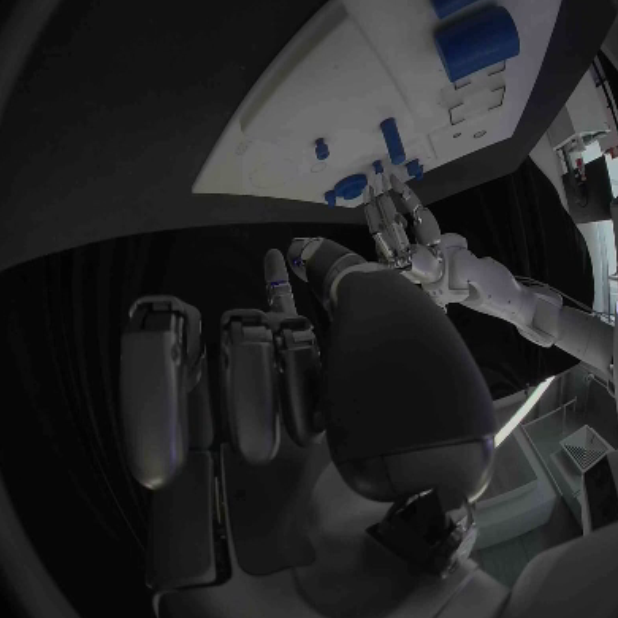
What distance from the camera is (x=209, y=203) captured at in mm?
265

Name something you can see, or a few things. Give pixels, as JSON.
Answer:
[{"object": "wrists", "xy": [431, 265]}]

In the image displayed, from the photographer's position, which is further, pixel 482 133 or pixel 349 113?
pixel 482 133

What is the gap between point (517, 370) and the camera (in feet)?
3.354

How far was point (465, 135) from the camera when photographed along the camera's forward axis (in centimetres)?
22.2

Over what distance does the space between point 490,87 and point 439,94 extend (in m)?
0.055

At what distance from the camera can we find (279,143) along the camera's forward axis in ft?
0.550

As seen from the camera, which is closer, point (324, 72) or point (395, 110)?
point (324, 72)

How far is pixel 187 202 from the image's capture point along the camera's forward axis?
0.778 ft

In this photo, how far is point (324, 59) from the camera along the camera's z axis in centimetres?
9.5

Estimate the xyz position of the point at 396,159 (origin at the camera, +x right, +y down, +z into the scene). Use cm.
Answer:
(8.3, -11.5, 17.4)

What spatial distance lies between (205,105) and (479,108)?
271 millimetres

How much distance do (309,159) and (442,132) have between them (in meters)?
0.188

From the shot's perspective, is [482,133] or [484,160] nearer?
[482,133]

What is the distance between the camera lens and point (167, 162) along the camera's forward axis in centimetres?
16.0

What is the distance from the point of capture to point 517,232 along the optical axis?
93.6cm

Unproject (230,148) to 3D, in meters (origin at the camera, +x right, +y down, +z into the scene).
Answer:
(-0.076, -0.118, 0.171)

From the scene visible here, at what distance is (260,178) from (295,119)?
0.111 meters
